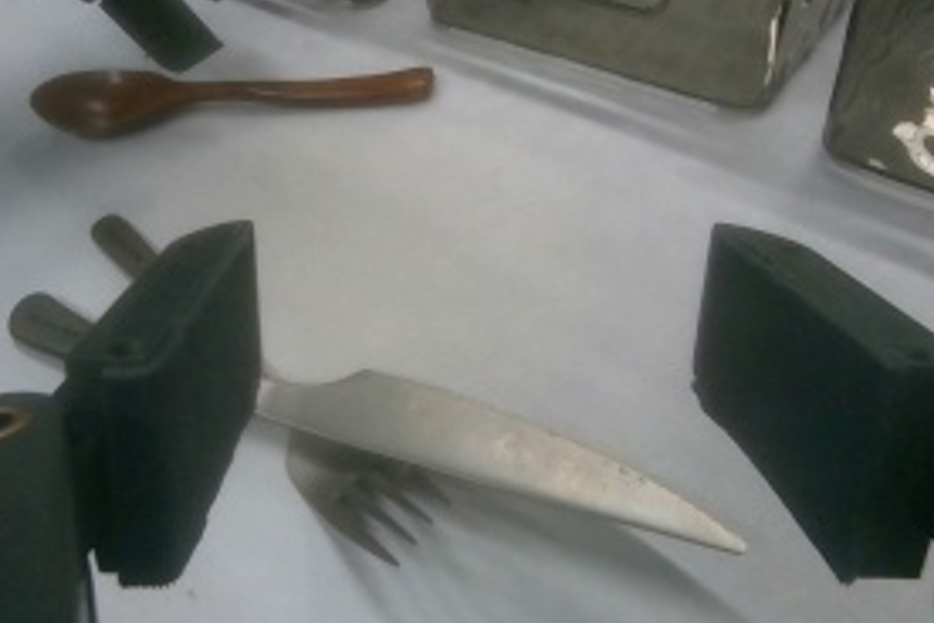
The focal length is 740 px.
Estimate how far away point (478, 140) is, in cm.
26.7
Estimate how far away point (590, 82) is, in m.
0.274
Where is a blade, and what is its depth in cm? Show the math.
Pixel: (401, 418)
Edge pixels: (497, 486), (516, 421)
Size in the image = √((516 - 497)² + (486 - 421)²) = 68 px
Real size ≈ 1.5 cm
Depth = focal length × real size / size in the image = 740 × 1.5 / 68 = 16.3 cm
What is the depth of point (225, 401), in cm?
8.4
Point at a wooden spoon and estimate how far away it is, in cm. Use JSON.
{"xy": [96, 103], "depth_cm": 31.3}
